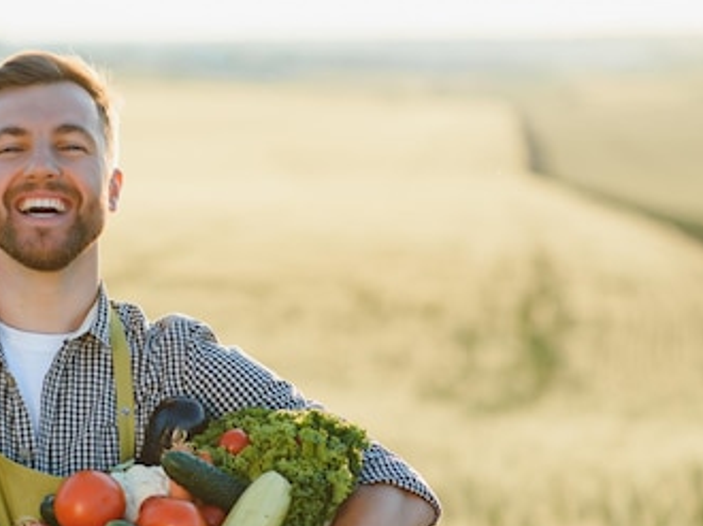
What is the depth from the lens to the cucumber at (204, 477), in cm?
282.8
